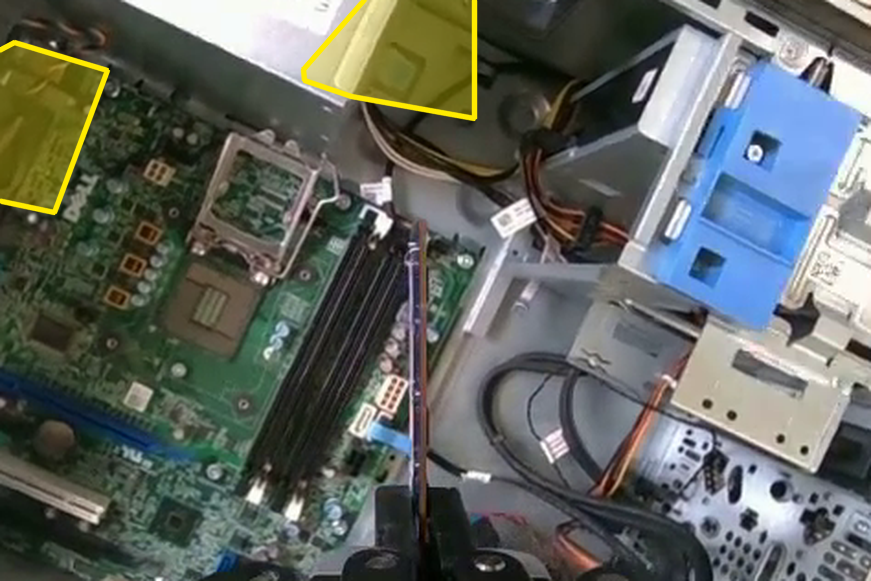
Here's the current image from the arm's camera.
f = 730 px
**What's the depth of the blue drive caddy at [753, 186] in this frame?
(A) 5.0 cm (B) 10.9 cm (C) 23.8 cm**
(C) 23.8 cm

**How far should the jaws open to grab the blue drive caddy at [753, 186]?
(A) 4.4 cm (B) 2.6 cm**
(A) 4.4 cm

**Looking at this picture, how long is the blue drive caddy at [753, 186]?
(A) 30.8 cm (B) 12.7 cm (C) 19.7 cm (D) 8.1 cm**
(D) 8.1 cm

